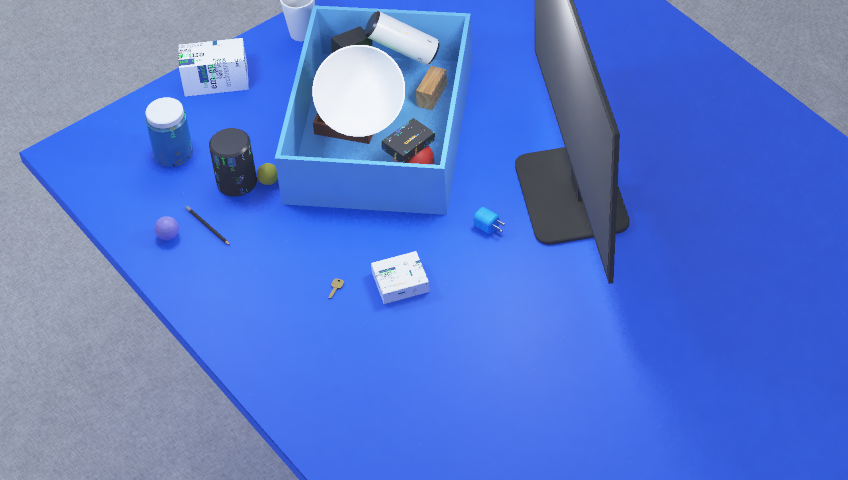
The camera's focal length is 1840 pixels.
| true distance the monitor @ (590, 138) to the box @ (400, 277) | 0.42 meters |
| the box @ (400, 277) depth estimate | 3.15 meters |
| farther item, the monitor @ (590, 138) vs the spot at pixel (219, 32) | the spot at pixel (219, 32) |
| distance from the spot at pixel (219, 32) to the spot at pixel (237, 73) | 1.53 meters |
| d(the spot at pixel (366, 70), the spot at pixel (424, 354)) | 0.58 meters |
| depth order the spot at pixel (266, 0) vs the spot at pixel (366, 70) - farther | the spot at pixel (266, 0) |
